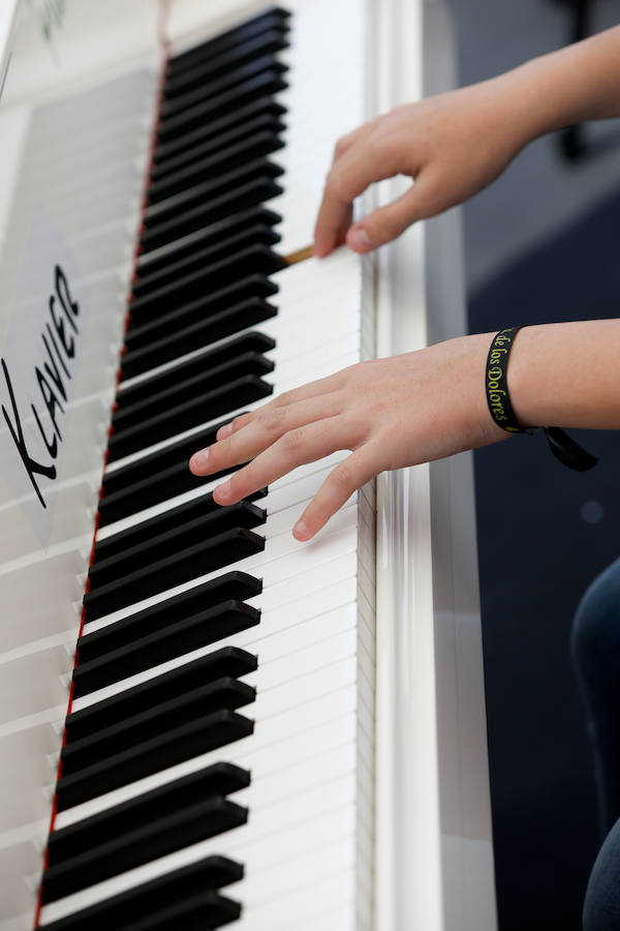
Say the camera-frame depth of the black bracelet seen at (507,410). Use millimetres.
697 mm
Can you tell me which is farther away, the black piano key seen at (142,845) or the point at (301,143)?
The point at (301,143)
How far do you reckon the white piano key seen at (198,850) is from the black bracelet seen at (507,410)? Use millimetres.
236 mm
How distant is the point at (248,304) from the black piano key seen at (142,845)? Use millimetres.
318 mm
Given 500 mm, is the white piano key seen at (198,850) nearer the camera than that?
No
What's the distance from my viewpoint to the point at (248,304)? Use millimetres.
841 mm
